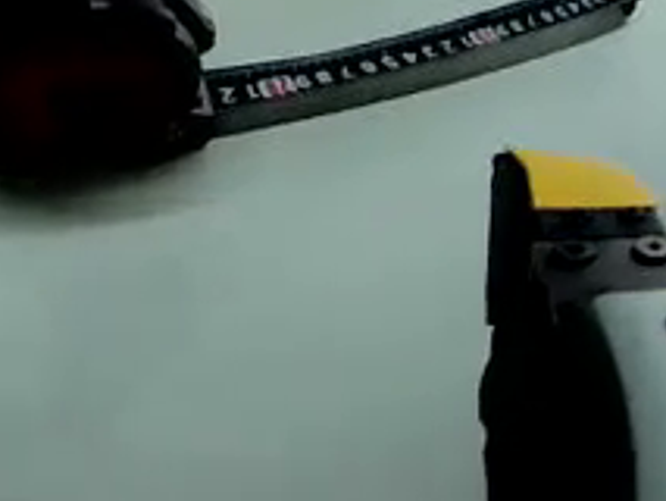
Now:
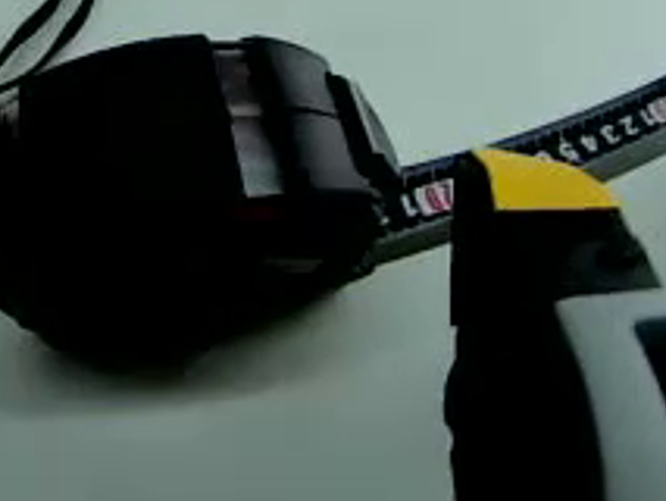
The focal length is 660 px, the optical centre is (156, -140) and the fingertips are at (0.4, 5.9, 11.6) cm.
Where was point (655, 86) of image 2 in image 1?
[474, 19]
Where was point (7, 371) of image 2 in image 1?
out of view
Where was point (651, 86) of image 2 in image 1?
[470, 19]
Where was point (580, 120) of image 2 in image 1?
[400, 41]
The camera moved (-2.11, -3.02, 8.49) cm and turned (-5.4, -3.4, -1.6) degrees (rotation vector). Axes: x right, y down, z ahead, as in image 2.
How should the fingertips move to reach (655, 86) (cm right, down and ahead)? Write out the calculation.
Match in image 1: (474, 19)
Lens distortion: too large to triangulate
Estimated depth ≈ 17.4 cm
Right of the camera ≈ 17.7 cm
Down from the camera ≈ 8.0 cm
Offset = (right, down, depth) - fingertips = (17.7, 8.0, 17.4) - (0.4, 5.9, 11.6) = (17.3, 2.1, 5.8) cm
Between the fingers? no
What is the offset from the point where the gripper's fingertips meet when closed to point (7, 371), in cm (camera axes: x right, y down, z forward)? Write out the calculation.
Match in image 1: out of view, so can't triangulate
Estimated depth ≈ 12.5 cm
Right of the camera ≈ -3.7 cm
Down from the camera ≈ 12.7 cm
Offset = (right, down, depth) - fingertips = (-3.7, 12.7, 12.5) - (0.4, 5.9, 11.6) = (-4.1, 6.8, 0.9) cm
Between the fingers? no
